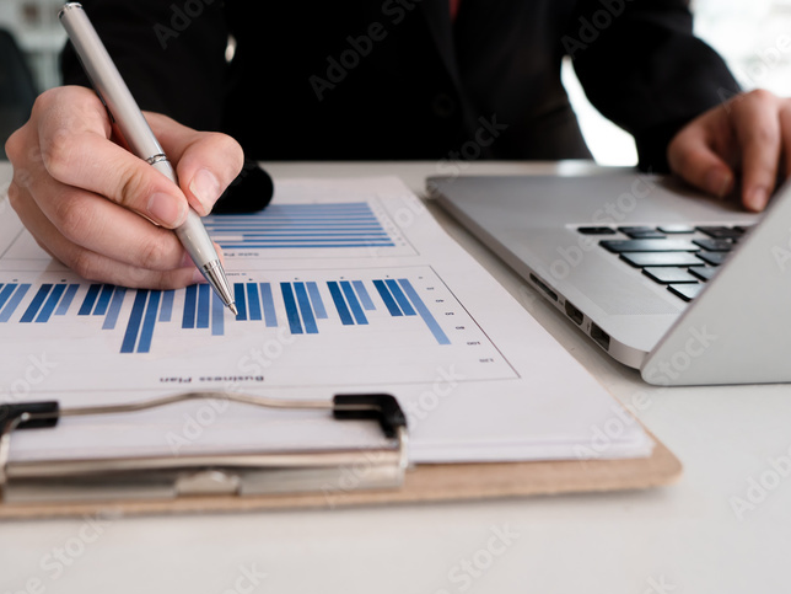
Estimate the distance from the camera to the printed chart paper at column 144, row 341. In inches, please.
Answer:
approximately 9.7in
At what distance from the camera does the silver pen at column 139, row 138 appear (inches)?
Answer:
approximately 11.6in
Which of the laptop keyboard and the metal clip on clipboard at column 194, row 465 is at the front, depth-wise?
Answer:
the metal clip on clipboard
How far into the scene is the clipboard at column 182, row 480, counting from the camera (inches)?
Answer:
approximately 7.4in
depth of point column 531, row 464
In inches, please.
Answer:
approximately 7.8in
